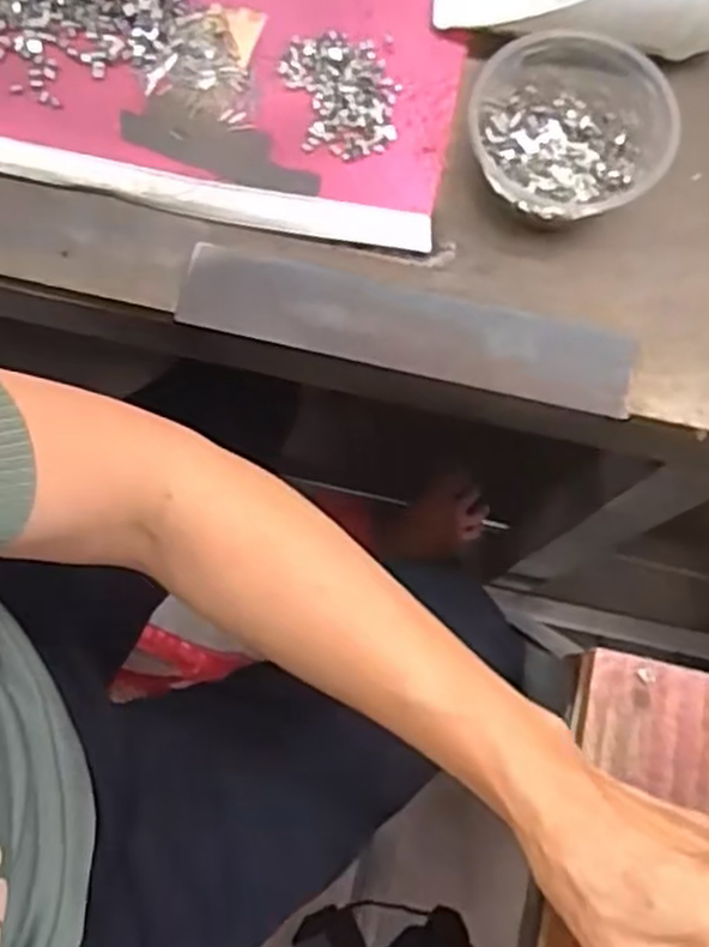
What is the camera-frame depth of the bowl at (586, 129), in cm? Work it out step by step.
Opposite edges: (467, 129), (680, 129)
Actual size parallel to the image plane ≈ 11.5 cm
Size in the image = 680 - 467 = 213 px
Focal length ≈ 880 px
Depth = focal length × actual size / size in the image = 880 × 11.5 / 213 = 47.5 cm
